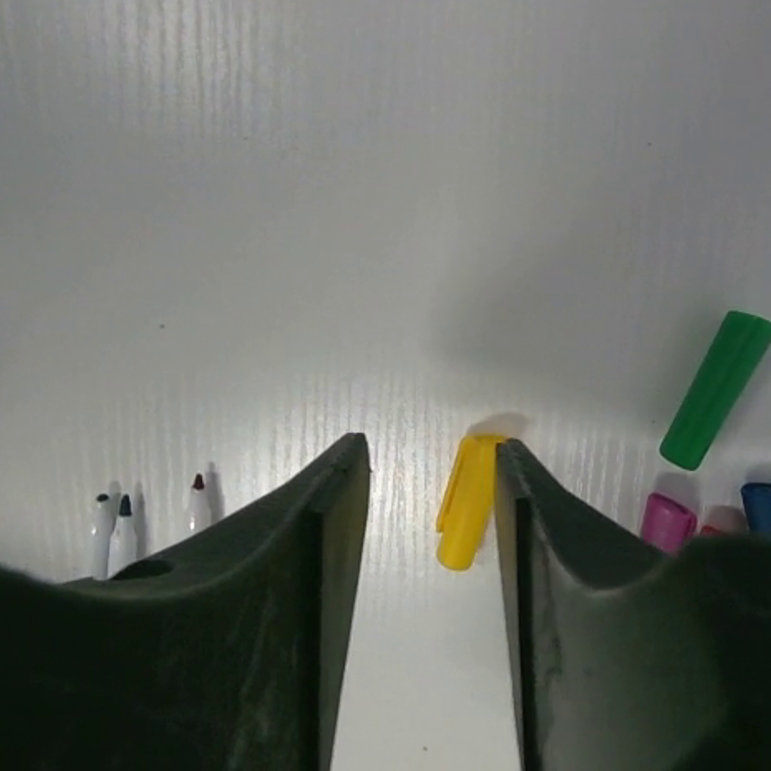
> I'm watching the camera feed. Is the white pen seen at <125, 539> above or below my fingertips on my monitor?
below
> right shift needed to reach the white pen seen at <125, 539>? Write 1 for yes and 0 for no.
0
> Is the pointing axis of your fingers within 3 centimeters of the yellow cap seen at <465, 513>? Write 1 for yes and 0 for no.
0
